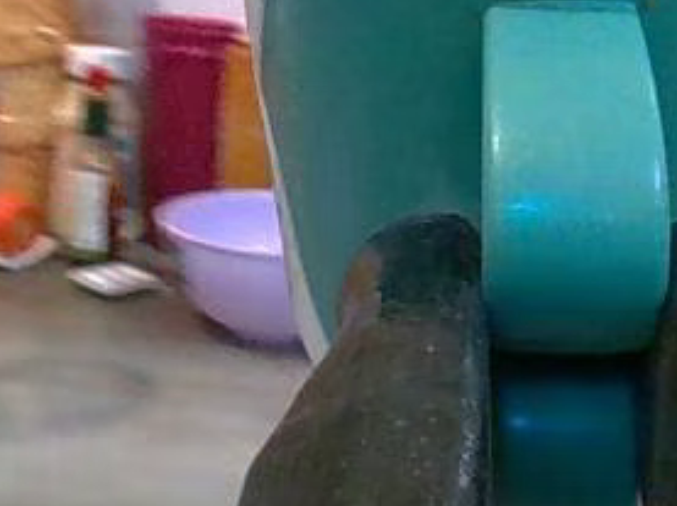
Measure the teal mug located at (568, 23) to pixel (494, 385), straight line. around 3.4 cm
Measure pixel (409, 157) to pixel (50, 387), straight line. around 40.6 cm
How far into the scene is pixel (333, 55), counting from the camera? around 11.0 cm
In terms of distance to the camera, which is greater: pixel (397, 463) or the teal mug located at (568, 23)? the teal mug located at (568, 23)
